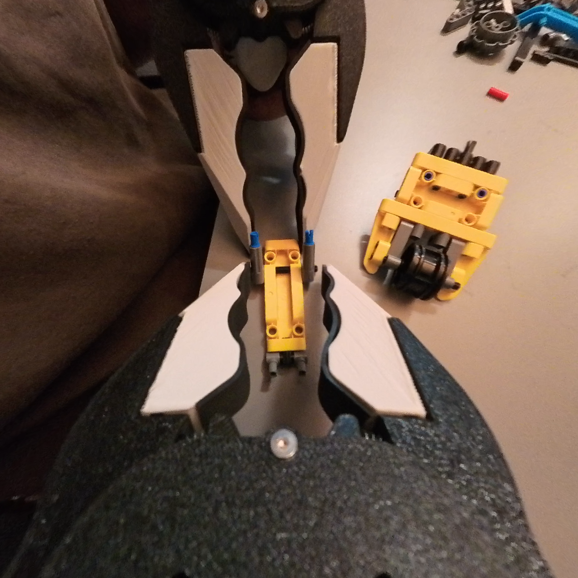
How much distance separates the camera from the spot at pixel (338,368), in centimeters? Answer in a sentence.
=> Along the camera's viewing axis, the spot at pixel (338,368) is 7.3cm out.
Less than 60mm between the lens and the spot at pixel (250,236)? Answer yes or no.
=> No
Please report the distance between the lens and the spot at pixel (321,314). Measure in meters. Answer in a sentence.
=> The distance between the lens and the spot at pixel (321,314) is 0.157m.
